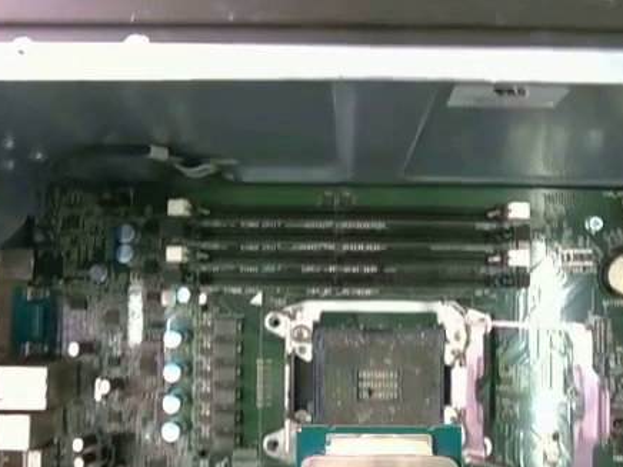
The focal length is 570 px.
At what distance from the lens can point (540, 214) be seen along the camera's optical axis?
258 millimetres

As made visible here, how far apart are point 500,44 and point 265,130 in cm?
9.2

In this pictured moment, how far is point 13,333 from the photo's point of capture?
25.3 cm

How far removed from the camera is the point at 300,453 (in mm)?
149

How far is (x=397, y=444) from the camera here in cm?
14.9

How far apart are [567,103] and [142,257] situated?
0.629ft

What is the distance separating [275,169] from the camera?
0.242 meters

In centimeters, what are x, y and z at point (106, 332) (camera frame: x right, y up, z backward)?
(-9.4, -4.6, -26.3)

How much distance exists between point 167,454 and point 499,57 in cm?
22.2

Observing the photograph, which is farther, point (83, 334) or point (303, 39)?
point (83, 334)

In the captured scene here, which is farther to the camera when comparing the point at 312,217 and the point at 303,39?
the point at 312,217

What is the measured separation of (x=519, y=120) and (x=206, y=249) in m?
0.148

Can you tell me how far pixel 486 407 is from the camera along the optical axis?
24.8 centimetres

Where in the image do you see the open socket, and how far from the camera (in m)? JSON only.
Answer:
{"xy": [369, 373], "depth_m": 0.251}

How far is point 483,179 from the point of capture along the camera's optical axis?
252 millimetres

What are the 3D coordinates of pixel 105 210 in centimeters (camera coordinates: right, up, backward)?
(-9.6, 1.0, -27.0)

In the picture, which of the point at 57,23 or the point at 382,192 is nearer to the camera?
the point at 57,23

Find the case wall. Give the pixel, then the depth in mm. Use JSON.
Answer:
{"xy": [317, 129], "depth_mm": 185}

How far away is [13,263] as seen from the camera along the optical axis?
0.244 metres
